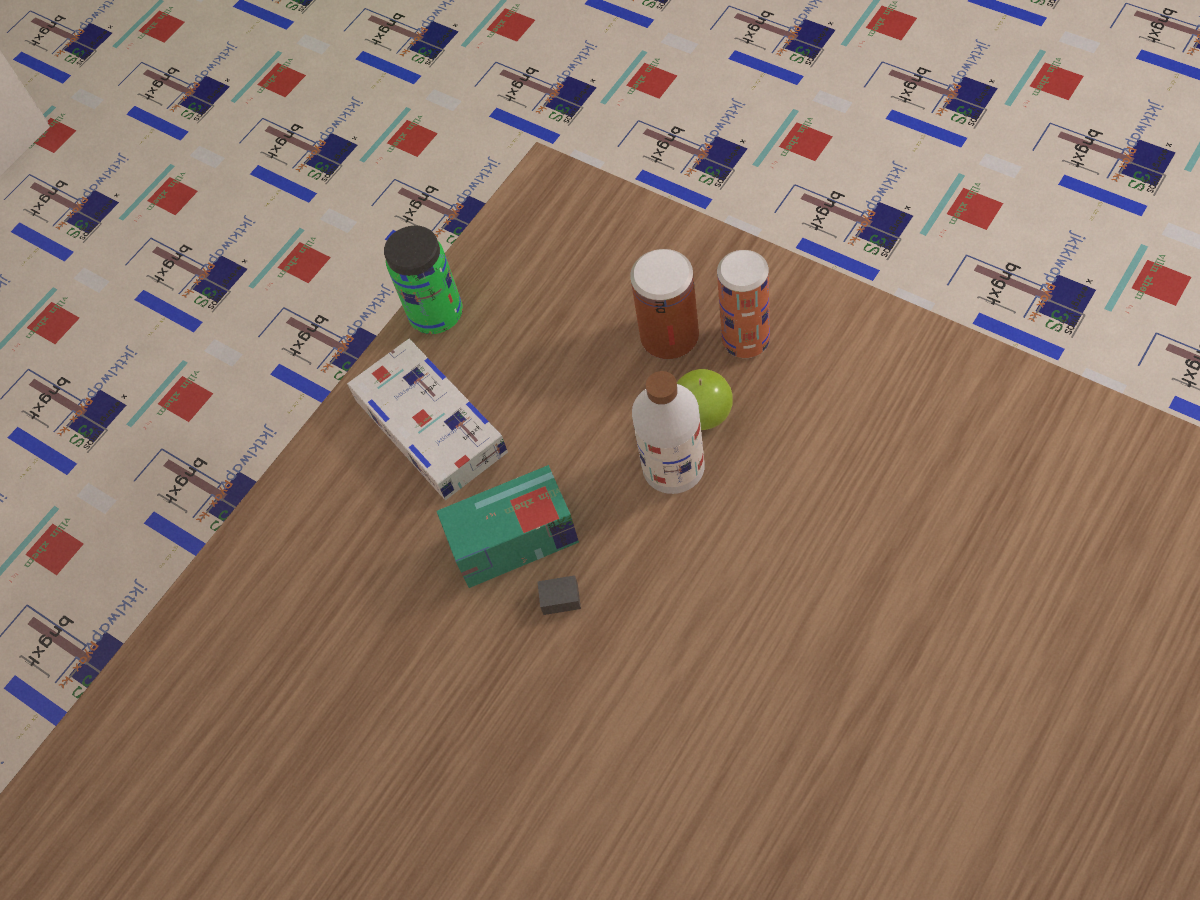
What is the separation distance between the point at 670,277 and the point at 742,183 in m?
1.06

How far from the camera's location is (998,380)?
1477mm

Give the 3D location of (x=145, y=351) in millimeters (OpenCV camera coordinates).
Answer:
(-796, -173, 2421)

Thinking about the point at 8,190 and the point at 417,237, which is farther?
the point at 8,190

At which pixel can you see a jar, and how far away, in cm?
(423,279), 150.0 cm

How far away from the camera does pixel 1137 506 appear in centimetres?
138.8

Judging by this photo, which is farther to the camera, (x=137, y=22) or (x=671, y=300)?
(x=137, y=22)

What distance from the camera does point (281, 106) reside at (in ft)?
8.77

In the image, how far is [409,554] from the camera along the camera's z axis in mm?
1458

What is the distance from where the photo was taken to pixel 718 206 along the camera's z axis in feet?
7.97

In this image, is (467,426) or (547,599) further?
(467,426)

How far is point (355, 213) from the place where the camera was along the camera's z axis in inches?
99.19

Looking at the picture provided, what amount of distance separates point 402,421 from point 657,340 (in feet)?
0.95

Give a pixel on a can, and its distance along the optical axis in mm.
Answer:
(665, 303), 1442 mm

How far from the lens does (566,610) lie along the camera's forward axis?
1.40 m

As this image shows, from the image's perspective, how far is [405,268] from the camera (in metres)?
1.49

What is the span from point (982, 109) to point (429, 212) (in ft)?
3.30

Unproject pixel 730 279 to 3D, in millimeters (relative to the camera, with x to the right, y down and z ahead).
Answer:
(134, -175, 1419)

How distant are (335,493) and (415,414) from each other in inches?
4.86
